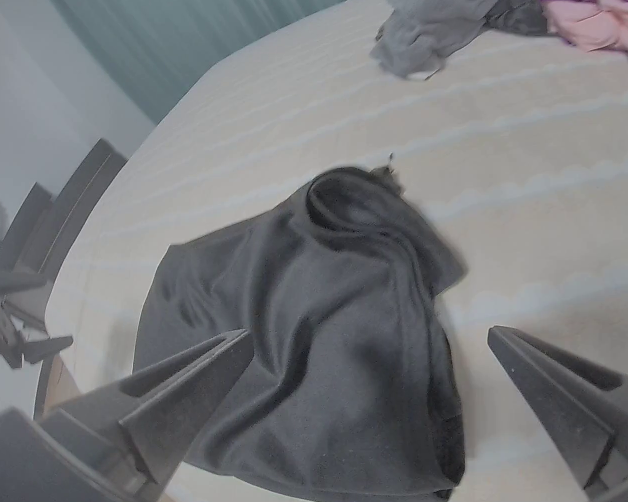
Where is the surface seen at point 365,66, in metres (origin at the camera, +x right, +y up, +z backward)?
(0.072, 0.283, -0.330)

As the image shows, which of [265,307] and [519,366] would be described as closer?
[519,366]

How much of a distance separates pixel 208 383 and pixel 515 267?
160mm

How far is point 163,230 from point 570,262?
0.473 metres

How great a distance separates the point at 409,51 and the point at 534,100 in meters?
0.151

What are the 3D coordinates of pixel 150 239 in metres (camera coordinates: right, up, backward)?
(-0.266, 0.011, -0.396)

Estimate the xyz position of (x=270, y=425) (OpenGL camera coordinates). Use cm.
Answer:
(-3.0, -10.8, -15.0)

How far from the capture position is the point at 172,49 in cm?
144.3

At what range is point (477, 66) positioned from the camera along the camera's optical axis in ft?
0.703

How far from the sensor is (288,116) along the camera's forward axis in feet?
1.177

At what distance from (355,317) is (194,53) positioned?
2101 millimetres

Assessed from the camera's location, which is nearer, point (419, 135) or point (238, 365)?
point (238, 365)

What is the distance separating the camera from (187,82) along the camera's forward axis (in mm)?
1684

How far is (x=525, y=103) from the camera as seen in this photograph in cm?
16.1

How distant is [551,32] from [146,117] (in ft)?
9.342

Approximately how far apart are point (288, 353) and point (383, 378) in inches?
2.28

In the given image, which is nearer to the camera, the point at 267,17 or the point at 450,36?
the point at 450,36

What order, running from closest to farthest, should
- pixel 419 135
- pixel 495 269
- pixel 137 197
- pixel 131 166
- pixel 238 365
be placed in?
pixel 238 365, pixel 495 269, pixel 419 135, pixel 137 197, pixel 131 166

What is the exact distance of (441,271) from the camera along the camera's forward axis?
14.3 centimetres

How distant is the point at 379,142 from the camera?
232mm

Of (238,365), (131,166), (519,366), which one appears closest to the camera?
(519,366)

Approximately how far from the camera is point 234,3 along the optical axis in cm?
109.2

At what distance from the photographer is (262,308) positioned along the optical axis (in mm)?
187
